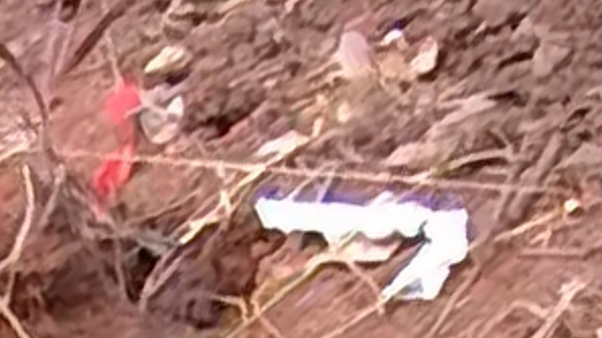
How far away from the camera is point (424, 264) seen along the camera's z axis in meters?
0.791

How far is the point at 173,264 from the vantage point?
0.964 metres

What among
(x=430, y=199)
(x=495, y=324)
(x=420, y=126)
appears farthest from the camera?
(x=420, y=126)

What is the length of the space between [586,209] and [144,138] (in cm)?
42.9

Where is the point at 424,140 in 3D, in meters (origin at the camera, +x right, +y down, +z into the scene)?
(0.079, -0.018, 0.907)

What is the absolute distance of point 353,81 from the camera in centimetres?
105.3

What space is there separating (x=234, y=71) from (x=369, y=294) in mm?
398

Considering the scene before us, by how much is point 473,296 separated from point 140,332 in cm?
22.5

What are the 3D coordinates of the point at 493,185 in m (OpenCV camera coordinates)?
(0.111, 0.009, 0.817)

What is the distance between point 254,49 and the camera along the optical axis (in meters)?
1.186

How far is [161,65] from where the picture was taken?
1.211 metres

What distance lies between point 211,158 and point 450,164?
240 millimetres

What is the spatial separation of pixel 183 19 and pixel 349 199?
532 mm

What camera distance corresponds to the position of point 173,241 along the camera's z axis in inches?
38.36

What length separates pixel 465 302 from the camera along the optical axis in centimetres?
77.0

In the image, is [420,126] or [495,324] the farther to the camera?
[420,126]

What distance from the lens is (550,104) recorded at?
90.0 centimetres

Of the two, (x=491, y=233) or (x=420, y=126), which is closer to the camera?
(x=491, y=233)

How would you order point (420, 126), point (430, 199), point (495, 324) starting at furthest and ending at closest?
point (420, 126) > point (430, 199) > point (495, 324)

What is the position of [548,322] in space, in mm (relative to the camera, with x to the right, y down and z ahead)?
(125, 78, 713)

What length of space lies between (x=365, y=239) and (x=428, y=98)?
172 millimetres

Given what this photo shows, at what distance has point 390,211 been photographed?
0.850 m

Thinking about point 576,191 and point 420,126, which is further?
point 420,126
